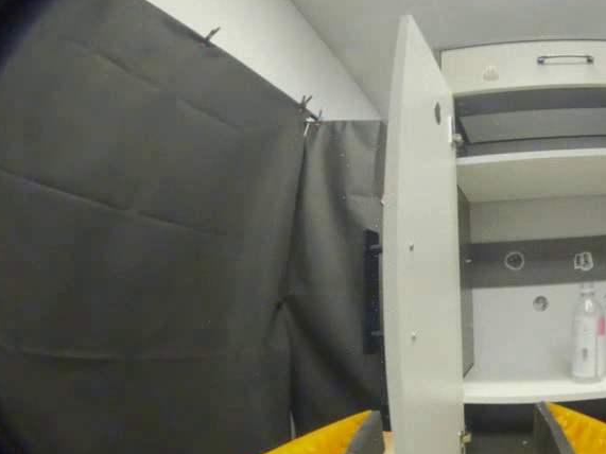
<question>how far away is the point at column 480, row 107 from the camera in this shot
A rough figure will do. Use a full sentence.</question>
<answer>The depth of the point at column 480, row 107 is 61 centimeters.</answer>
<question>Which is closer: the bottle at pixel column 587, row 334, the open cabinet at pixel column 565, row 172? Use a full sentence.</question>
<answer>Of the bottle at pixel column 587, row 334 and the open cabinet at pixel column 565, row 172, the one in front from the camera's view is the bottle.</answer>
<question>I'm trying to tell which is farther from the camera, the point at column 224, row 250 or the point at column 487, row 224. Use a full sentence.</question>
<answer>Between the point at column 487, row 224 and the point at column 224, row 250, the one that lies farther from the camera is the point at column 224, row 250.</answer>
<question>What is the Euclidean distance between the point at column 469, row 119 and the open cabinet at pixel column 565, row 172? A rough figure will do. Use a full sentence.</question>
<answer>The straight-line distance between the point at column 469, row 119 and the open cabinet at pixel column 565, row 172 is 27 centimeters.</answer>
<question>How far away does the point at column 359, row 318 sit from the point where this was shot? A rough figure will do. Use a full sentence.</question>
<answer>The point at column 359, row 318 is at a depth of 106 centimeters.</answer>
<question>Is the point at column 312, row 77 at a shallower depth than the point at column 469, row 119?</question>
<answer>No.</answer>
